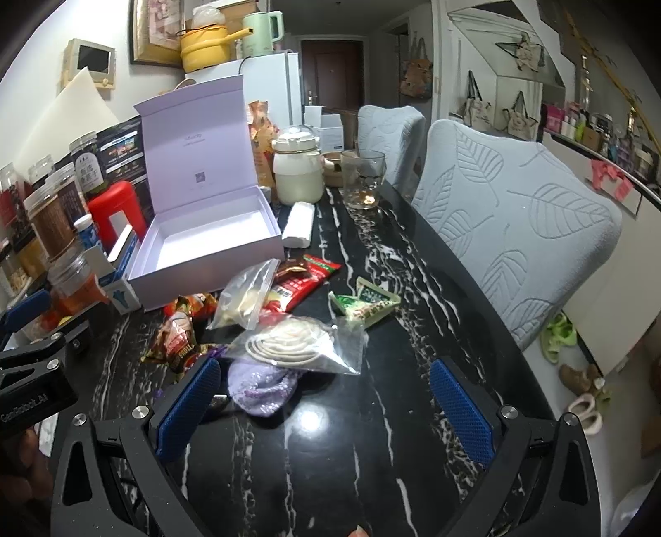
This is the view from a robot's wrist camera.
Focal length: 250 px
the surface at <426, 116> compared to the surface at <247, 288>, nearer	surface at <247, 288>
Euclidean distance the surface at <426, 116> to the surface at <259, 236> (millimetres)	2176
the surface at <109, 307> distance to camera (millimetres)	293
the surface at <240, 116> observed depth (millimetres)	415
closer to viewer the surface at <329, 273> vs the surface at <259, 236>	surface at <329, 273>
the surface at <136, 286> z-depth (millimetres)	272
